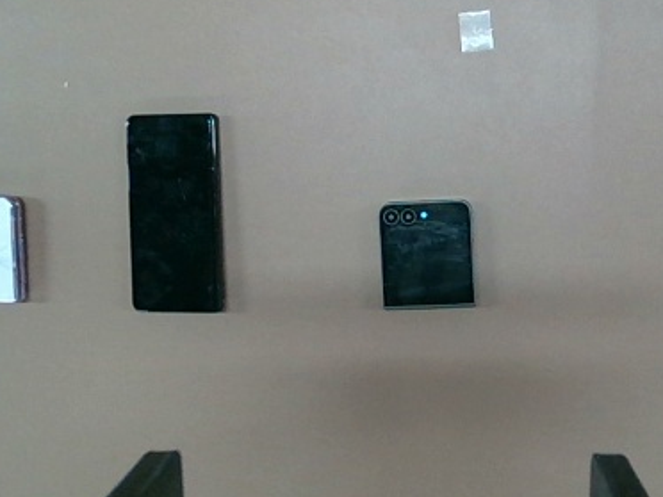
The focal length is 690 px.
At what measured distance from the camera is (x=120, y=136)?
0.580 m

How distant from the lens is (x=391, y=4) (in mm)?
522

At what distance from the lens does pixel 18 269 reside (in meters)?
0.605

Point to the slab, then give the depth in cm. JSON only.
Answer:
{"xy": [177, 212], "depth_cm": 57.2}

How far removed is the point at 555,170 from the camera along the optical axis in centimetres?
51.6

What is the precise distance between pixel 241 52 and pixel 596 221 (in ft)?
1.011

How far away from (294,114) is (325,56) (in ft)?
0.170

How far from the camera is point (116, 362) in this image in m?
0.609

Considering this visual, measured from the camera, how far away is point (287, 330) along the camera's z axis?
57.7cm

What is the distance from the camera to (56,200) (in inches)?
23.56

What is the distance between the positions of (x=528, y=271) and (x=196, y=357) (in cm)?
28.0

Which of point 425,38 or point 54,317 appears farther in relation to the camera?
point 54,317

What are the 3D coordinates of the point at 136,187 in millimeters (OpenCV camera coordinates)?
(-153, -49, 577)

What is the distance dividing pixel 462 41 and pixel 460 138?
74 millimetres

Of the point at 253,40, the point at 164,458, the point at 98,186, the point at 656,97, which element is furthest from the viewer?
the point at 98,186

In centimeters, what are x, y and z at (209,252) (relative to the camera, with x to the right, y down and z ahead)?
(-9.5, 0.2, 57.1)

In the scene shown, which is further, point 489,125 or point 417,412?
point 417,412

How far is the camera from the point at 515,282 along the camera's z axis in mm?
535
